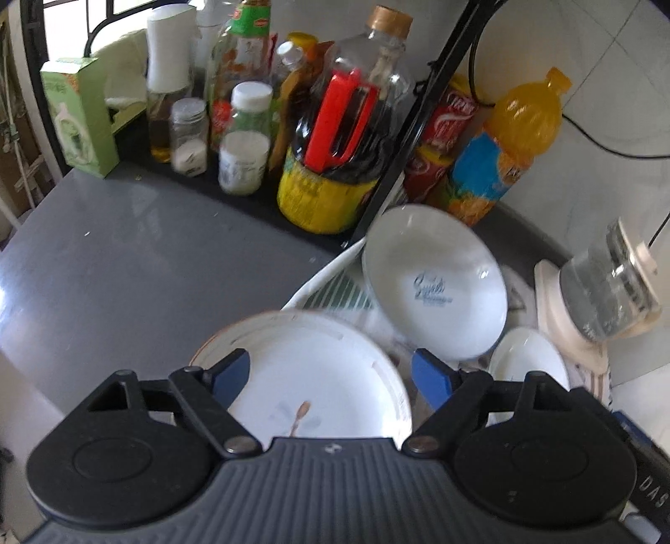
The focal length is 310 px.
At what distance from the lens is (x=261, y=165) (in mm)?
324

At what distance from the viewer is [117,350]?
241 millimetres

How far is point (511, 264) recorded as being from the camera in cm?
43.3

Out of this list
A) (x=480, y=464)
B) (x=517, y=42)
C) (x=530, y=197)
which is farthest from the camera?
(x=530, y=197)

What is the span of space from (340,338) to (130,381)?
8.51 inches

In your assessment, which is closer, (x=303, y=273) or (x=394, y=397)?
(x=394, y=397)

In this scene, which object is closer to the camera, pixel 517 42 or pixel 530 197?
pixel 517 42

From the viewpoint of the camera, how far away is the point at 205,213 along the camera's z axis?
1.103 ft

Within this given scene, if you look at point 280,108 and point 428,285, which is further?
point 428,285

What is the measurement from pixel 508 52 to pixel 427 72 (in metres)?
0.113

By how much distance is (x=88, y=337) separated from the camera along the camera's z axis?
0.773ft

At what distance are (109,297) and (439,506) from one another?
1.081 feet

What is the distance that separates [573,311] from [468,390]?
1.351 ft

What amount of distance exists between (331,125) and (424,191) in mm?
220

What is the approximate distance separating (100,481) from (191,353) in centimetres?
24.4

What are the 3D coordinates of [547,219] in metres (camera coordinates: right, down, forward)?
(0.364, -0.100, 0.427)

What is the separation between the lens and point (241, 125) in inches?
11.24

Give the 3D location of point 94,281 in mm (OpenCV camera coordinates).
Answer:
(-251, 2, 261)

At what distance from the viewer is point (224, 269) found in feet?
1.026

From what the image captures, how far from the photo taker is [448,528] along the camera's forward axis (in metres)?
0.036

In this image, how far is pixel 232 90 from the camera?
27.3 cm

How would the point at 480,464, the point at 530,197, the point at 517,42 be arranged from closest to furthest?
the point at 480,464
the point at 517,42
the point at 530,197

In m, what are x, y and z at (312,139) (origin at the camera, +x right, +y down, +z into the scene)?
(-0.016, -0.119, 0.246)
